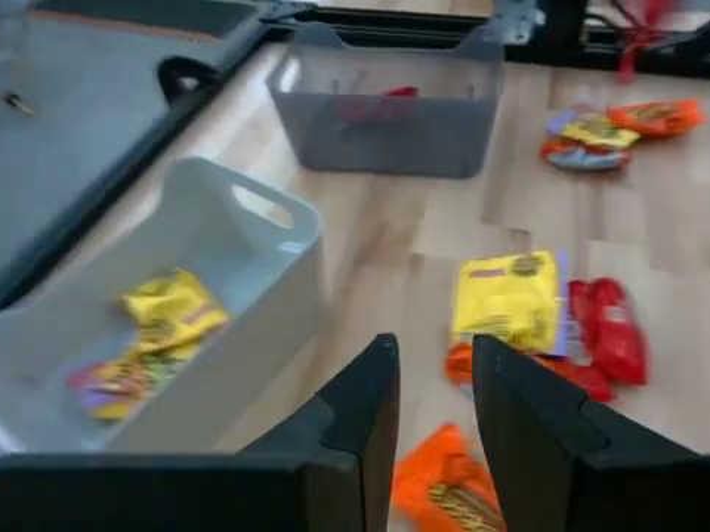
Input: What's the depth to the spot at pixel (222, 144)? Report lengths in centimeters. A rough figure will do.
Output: It's about 50 cm away.
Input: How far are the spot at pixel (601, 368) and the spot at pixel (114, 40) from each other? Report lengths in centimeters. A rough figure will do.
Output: Around 324 cm.
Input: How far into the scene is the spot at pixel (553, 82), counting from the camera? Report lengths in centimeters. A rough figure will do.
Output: Its depth is about 52 cm.
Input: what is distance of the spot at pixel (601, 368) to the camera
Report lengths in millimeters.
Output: The spot at pixel (601, 368) sits about 279 mm away.
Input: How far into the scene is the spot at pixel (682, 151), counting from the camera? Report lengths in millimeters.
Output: Depth: 422 mm.
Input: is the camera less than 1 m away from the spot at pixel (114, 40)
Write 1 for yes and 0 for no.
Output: 0
